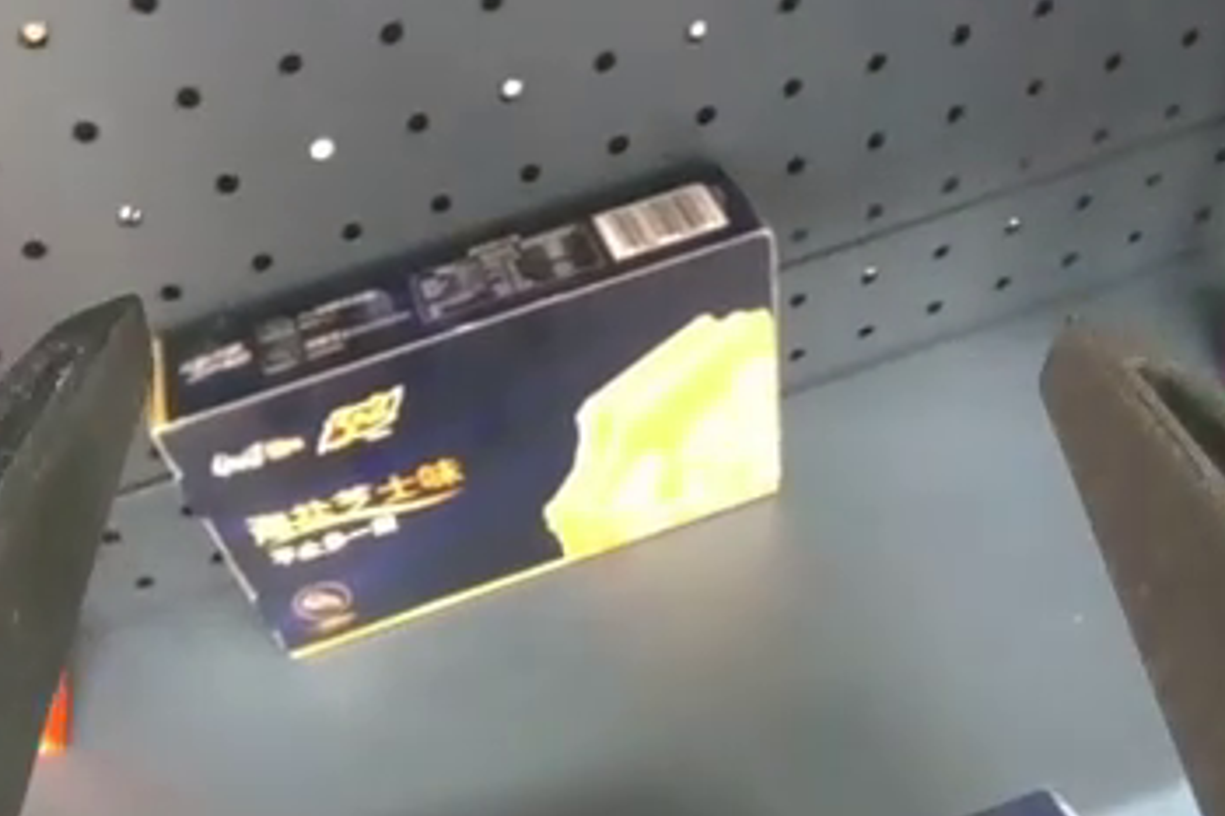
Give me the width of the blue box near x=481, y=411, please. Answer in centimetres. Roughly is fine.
11 cm

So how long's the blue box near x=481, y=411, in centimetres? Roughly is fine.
17 cm

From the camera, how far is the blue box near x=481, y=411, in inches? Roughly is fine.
13 in

